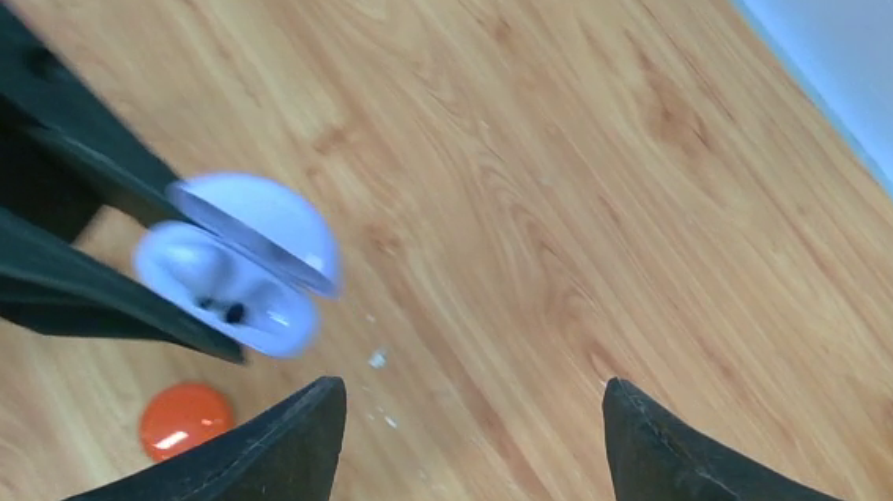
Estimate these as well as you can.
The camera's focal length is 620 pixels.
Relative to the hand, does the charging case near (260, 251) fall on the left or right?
left
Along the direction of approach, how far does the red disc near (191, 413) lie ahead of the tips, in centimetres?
10.0
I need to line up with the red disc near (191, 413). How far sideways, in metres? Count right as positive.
-0.169
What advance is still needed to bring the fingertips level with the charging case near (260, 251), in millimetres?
34
